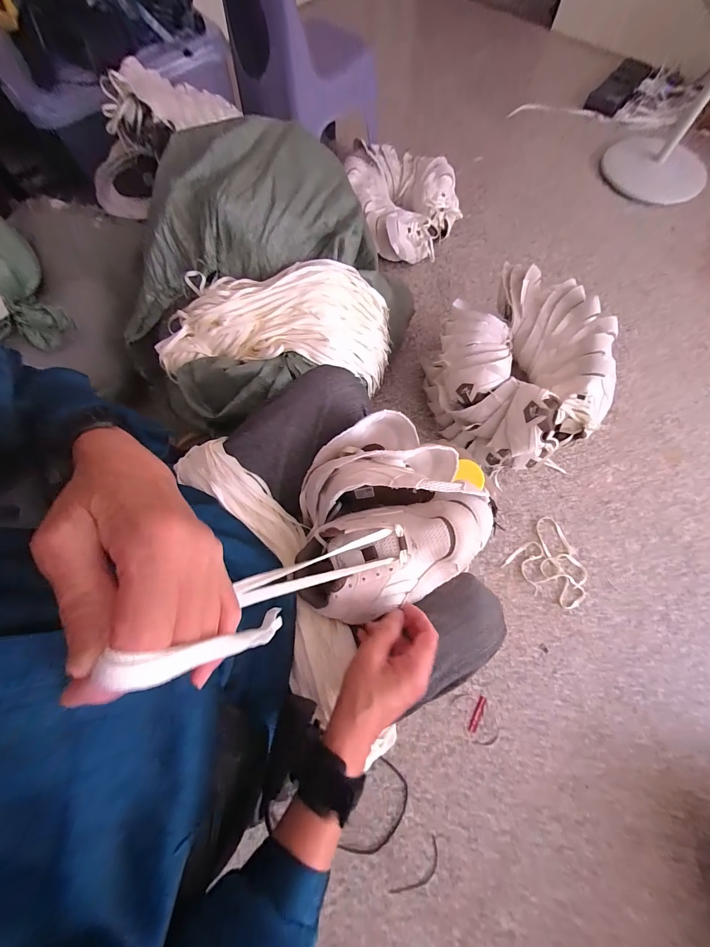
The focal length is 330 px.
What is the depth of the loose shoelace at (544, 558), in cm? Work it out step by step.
Opposite edges: (519, 546), (583, 601)
Physical size ~ 21.3 cm
Size in the image = sqrt((583 - 519)**2 + (601 - 546)**2) = 84 px
Distance from the camera = focal length * physical size / size in the image = 330 * 21.3 / 84 = 83.7 cm
